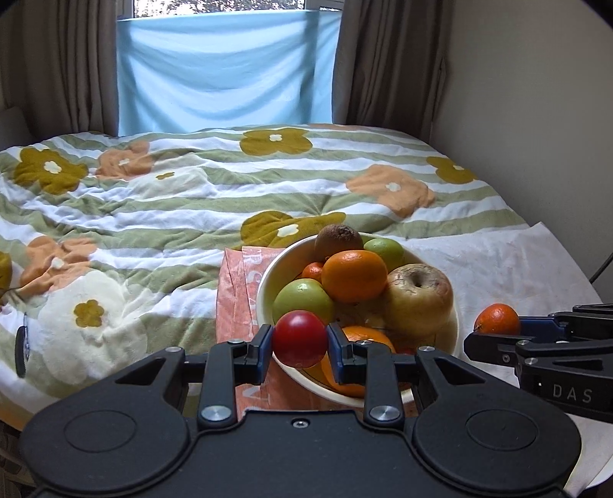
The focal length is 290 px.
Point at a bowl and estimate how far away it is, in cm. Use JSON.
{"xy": [288, 265], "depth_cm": 29.8}
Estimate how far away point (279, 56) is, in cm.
117.1
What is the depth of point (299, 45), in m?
1.15
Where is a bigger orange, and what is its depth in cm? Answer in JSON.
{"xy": [352, 275], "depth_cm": 23.5}
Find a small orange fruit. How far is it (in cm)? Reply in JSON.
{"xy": [499, 318], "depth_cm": 15.0}
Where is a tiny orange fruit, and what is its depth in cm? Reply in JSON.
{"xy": [311, 270], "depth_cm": 28.5}
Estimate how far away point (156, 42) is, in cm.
93.0
